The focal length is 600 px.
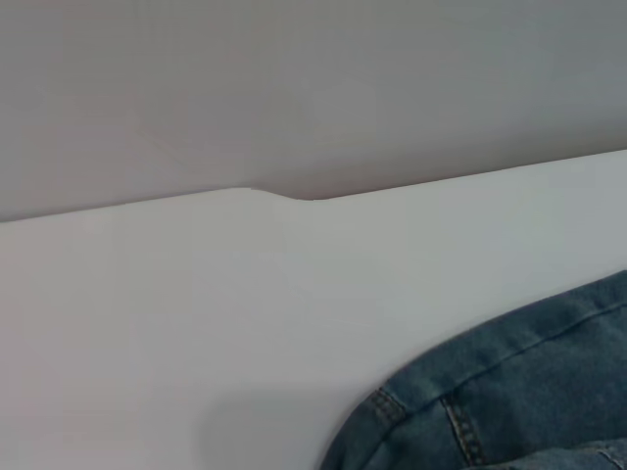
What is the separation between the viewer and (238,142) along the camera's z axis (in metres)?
0.387

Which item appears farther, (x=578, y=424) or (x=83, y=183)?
(x=83, y=183)

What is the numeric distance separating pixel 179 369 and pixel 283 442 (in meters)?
0.071

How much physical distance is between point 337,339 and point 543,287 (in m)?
0.135

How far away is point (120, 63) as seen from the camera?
0.321 m

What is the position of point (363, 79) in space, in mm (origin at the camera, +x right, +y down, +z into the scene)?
(35, -99, 370)

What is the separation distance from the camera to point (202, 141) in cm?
37.9

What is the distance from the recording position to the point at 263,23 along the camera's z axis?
0.323 m

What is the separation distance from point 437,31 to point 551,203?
0.497 feet

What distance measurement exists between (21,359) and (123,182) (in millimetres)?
125

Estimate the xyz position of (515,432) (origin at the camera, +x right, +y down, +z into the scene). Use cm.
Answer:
(10.2, 9.5, 29.5)

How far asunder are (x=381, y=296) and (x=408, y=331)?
0.028 meters

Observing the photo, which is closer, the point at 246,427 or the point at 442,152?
the point at 246,427

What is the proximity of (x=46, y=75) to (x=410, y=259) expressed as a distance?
23.6 cm

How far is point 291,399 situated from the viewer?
0.320 metres

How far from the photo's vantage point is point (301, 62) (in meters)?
0.349

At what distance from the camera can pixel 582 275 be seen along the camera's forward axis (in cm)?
38.1

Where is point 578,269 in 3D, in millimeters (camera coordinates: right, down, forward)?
(173, 19, 384)

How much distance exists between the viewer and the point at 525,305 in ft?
1.167

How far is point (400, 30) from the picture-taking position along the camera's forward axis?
0.349m
